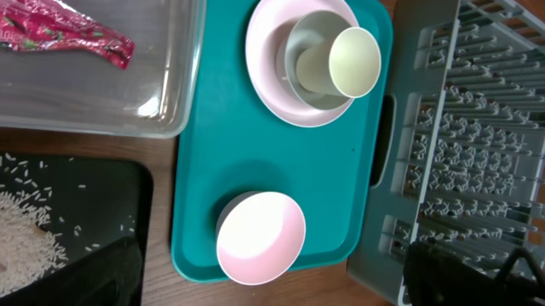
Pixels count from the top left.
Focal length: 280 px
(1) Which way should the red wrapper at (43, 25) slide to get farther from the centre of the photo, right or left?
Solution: left
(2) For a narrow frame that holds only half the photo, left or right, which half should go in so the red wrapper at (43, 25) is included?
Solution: left
